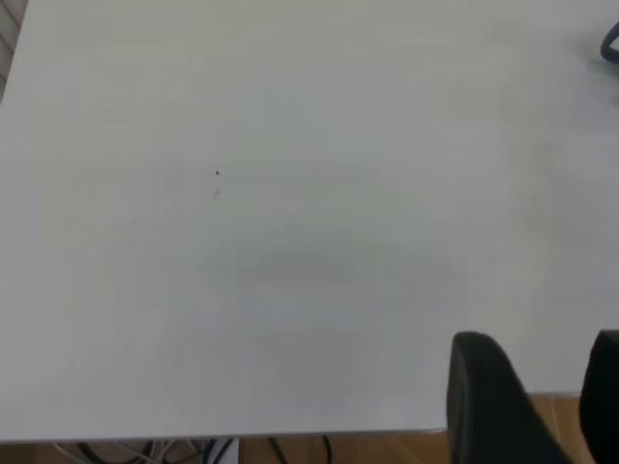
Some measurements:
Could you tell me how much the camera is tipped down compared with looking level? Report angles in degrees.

63 deg

